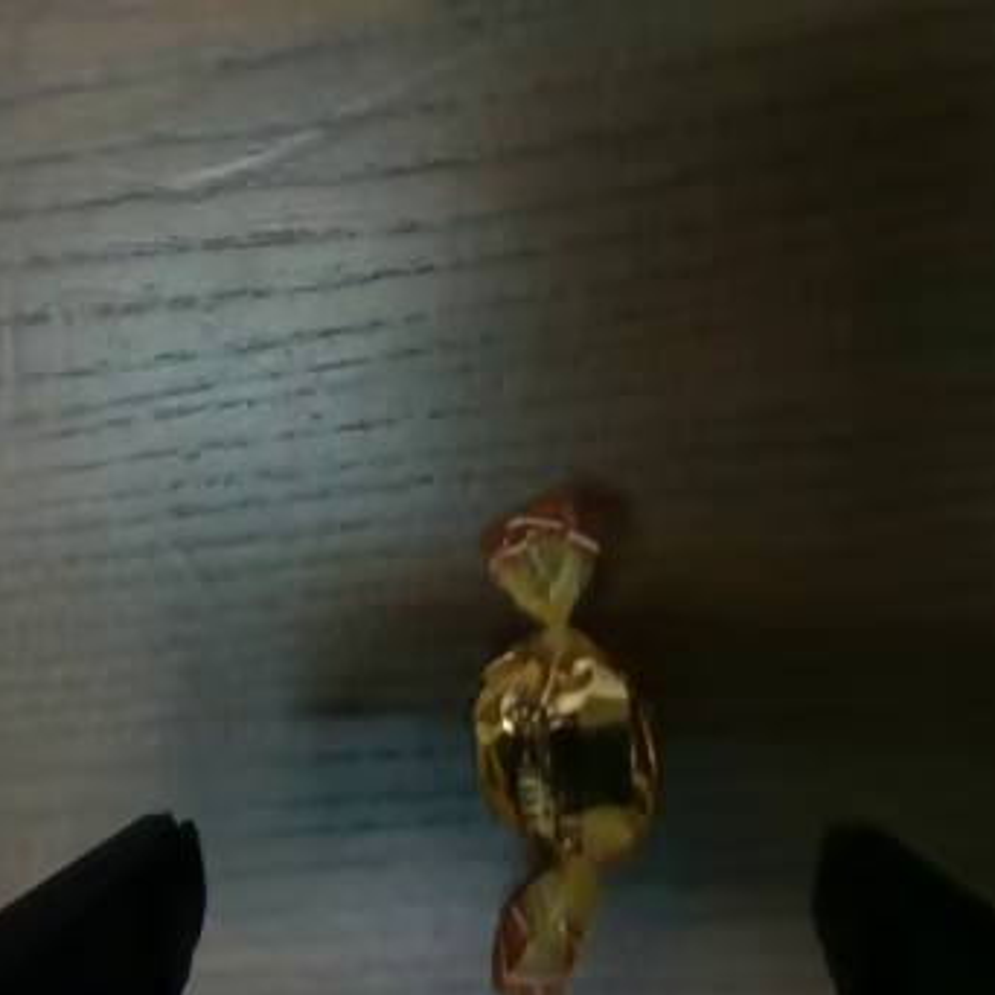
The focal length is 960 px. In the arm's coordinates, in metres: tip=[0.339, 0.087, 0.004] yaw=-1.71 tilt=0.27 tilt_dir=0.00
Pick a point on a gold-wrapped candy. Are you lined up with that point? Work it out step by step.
Gold-wrapped candy: at (562, 717)
Going straight down, the gripper lands at: (526, 807)
Gap right in the image ~ 0.004 m
Gap up in the image ~ 0.010 m
Image right, in the arm's axes = (cos(yaw), sin(yaw)) = (cos(-1.71), sin(-1.71)) = (-0.139, -0.990)
Image up, in the arm's axes = (-sin(yaw), cos(yaw)) = (0.990, -0.139)
Move = gap right * image right + gap up * image up = 0.004 * (-0.139, -0.990) + 0.010 * (0.990, -0.139) = (0.009, -0.005) m
Goal = tip + move = (0.339, 0.087) + (0.009, -0.005) = (0.348, 0.082) m
Distance to move = sqrt(0.009**2 + (-0.005)**2) = 0.010 m
Lined up (within 0.02 m)? 0.010 < 0.02, so yes
